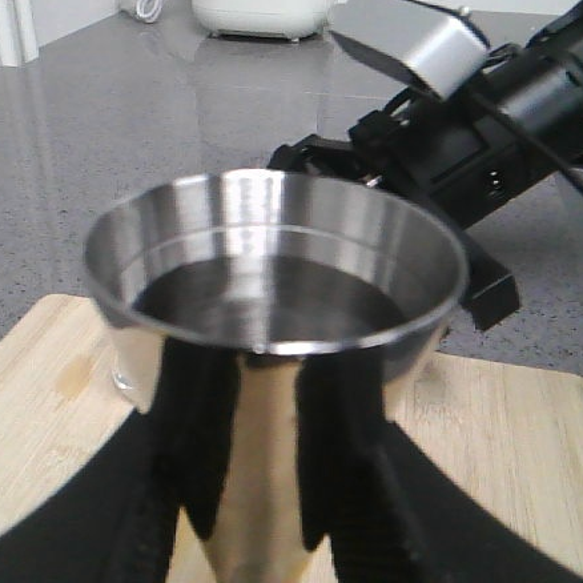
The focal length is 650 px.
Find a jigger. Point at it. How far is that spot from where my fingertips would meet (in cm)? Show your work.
Where the fingertips would meet: at (258, 423), depth ~ 11.6 cm
Jigger: at (273, 302), depth ~ 10.5 cm
Forward = object depth - fingertip depth = 10.5 - 11.6 = -1.1 cm
Right of the fingertips ~ 0.3 cm
Down from the fingertips ~ -2.2 cm
Straight-line distance = sqrt(forward**2 + right**2 + down**2) = sqrt((-1.1)**2 + 0.3**2 + (-2.2)**2) = 2.5 cm
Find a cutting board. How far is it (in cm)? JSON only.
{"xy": [518, 435], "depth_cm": 27.2}
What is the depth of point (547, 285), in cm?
40.6
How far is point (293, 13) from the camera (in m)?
0.92
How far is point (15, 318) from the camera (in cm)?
36.4
